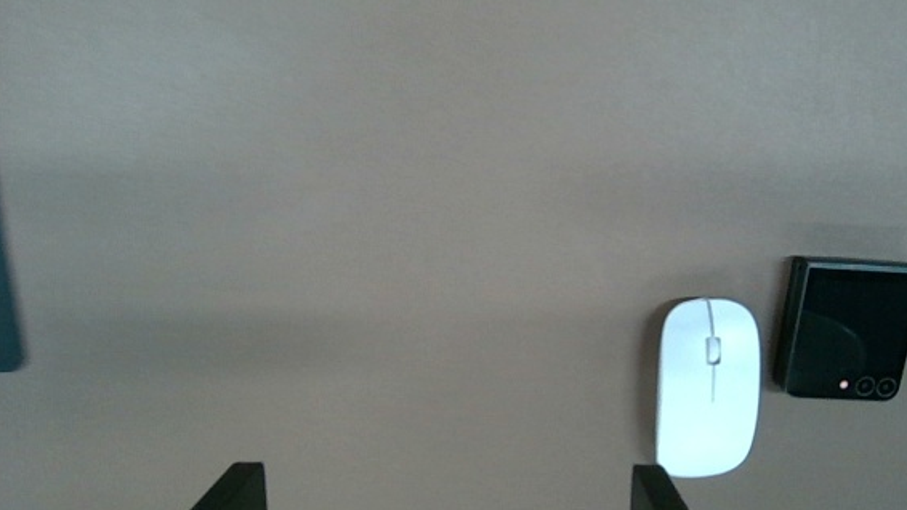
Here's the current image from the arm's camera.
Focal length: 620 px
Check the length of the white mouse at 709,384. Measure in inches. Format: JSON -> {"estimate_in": 4.3}
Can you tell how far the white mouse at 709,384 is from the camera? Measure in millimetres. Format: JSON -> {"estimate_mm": 351}
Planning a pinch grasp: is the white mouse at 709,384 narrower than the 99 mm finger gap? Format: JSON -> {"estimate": true}
